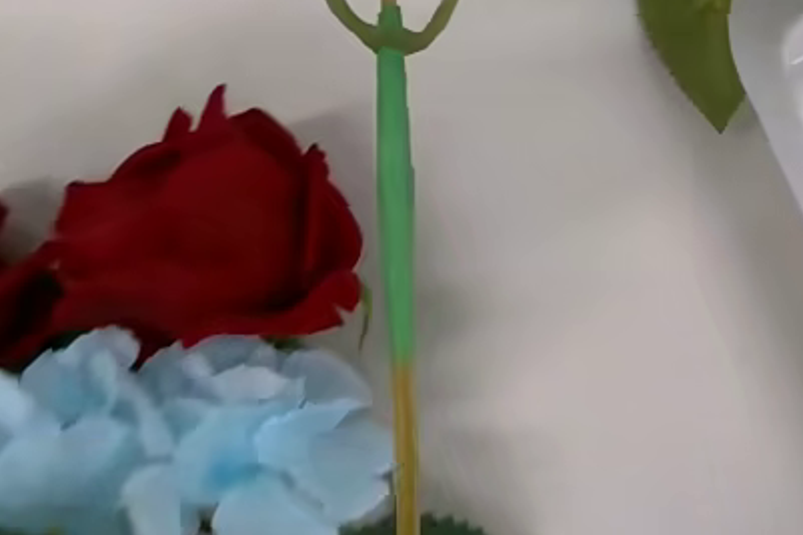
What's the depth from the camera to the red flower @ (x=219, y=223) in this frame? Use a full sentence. The red flower @ (x=219, y=223) appears at a camera distance of 20.2 centimetres.
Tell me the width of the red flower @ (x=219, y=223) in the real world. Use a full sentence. Edge to edge, the red flower @ (x=219, y=223) spans 8.3 centimetres.
